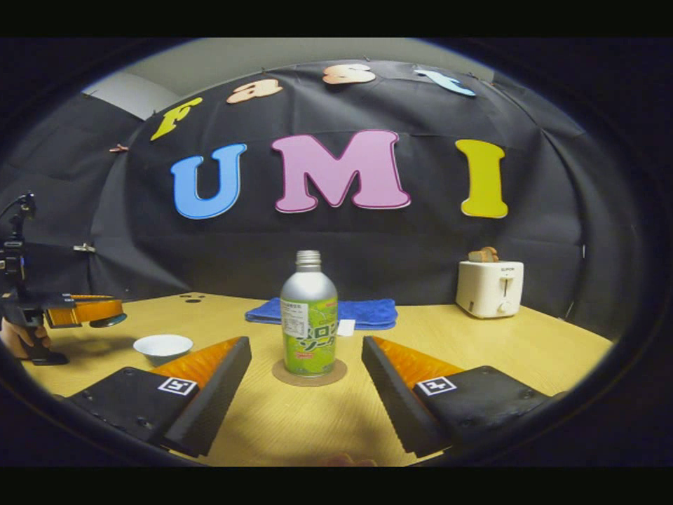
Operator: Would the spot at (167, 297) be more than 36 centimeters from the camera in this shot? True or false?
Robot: True.
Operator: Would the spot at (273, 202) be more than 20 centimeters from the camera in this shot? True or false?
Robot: True.
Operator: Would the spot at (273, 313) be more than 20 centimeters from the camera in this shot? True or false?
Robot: True.
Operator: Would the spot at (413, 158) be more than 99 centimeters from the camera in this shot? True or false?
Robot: False.
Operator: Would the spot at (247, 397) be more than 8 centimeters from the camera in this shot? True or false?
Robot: True.
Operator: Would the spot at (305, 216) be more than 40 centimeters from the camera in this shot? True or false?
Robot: True.
